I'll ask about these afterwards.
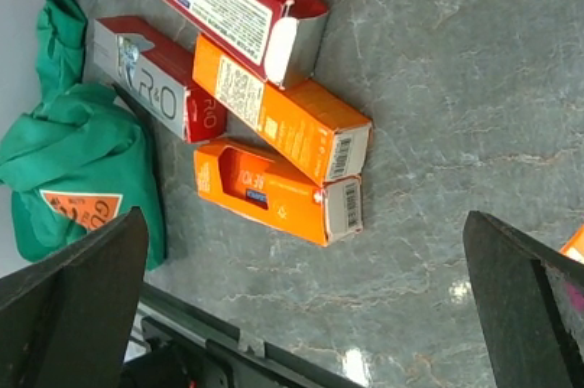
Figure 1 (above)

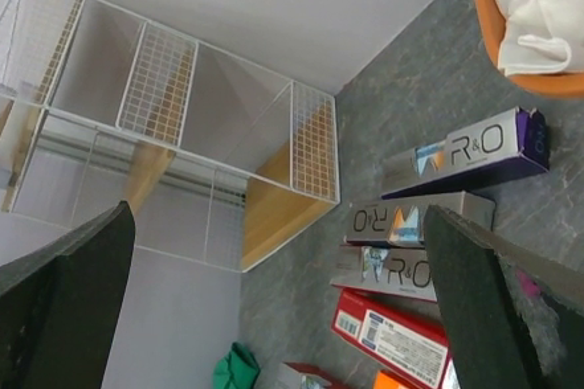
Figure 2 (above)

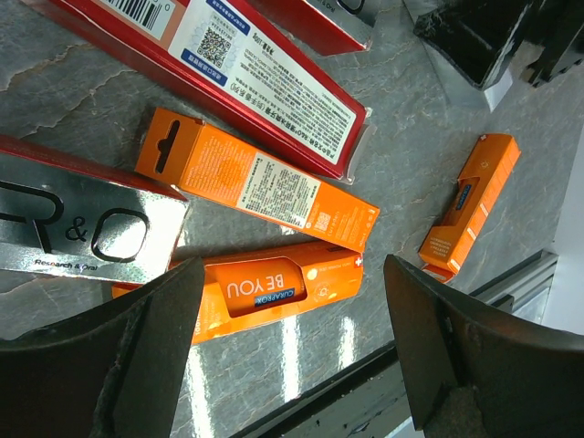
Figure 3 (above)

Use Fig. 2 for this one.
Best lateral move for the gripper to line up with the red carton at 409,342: right.
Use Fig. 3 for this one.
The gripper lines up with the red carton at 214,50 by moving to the left.
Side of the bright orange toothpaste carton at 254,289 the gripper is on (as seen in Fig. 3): right
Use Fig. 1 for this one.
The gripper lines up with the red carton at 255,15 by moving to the left.
